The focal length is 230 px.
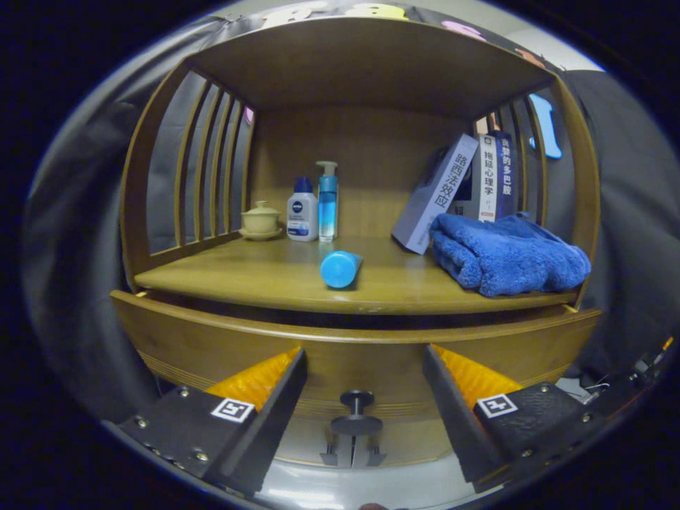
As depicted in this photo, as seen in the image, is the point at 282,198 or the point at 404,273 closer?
the point at 404,273

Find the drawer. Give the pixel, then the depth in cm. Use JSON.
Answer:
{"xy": [360, 354], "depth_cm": 14.1}

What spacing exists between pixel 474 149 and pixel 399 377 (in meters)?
0.395

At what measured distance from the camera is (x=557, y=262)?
15.3 centimetres

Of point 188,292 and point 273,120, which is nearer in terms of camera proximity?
point 188,292

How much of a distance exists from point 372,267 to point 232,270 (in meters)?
0.168

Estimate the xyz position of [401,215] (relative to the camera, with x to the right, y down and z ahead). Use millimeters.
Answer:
(136, -102, 501)

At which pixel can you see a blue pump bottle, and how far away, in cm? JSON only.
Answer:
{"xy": [327, 200], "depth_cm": 44.2}

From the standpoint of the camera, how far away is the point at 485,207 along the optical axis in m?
0.326

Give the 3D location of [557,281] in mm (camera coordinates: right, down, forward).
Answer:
(218, 28, 156)

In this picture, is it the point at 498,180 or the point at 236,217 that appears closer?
the point at 498,180

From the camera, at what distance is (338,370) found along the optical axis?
14.4cm

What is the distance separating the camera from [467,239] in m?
0.210

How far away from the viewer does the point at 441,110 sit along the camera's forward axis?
0.410 m

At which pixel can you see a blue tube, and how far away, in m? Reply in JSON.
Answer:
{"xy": [340, 268], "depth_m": 0.199}

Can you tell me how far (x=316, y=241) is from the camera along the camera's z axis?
0.460m

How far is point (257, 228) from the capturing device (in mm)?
438

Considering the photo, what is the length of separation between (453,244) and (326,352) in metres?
0.184

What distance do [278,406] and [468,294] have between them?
0.622ft

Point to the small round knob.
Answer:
[356,402]

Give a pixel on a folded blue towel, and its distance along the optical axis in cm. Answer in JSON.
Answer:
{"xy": [509, 255], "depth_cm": 17.0}

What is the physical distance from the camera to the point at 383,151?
0.482 metres

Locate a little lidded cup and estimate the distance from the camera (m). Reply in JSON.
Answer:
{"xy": [261, 220], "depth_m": 0.434}
